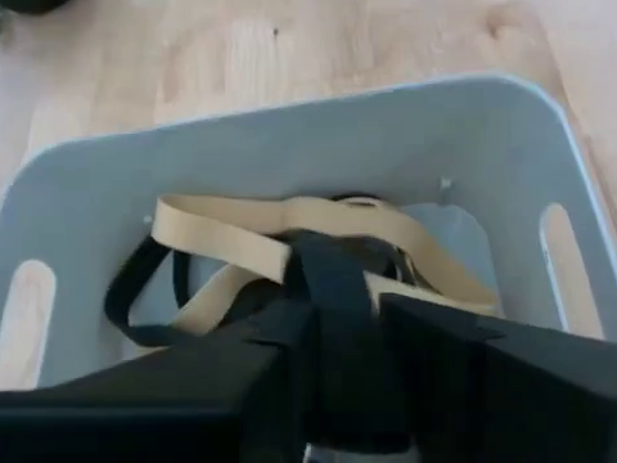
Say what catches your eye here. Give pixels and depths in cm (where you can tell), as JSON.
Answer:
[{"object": "smooth bin", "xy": [277, 127], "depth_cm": 15.1}, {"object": "flat black rubber band", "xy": [332, 302]}]

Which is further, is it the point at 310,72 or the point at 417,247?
the point at 310,72

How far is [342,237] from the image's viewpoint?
0.18 m

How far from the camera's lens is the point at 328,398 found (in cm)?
8.4

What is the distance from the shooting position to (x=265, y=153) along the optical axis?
0.535ft

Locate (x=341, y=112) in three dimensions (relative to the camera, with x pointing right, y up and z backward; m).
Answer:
(0.011, 0.041, -0.145)

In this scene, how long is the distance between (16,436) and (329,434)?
58 mm

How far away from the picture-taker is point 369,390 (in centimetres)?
8.4

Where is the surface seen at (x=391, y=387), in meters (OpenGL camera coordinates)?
(0.017, -0.032, -0.085)

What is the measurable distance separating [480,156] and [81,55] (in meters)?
0.29

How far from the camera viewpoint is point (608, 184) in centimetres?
19.0

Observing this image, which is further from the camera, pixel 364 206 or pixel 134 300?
pixel 134 300

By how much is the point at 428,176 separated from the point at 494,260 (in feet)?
0.16

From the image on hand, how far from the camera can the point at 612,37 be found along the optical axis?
219mm

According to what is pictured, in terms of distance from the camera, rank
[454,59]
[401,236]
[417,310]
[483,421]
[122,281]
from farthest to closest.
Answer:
[454,59]
[122,281]
[401,236]
[417,310]
[483,421]

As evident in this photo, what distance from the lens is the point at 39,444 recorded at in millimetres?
35

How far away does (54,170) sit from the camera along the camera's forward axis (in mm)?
158

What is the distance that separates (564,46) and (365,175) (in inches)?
5.59
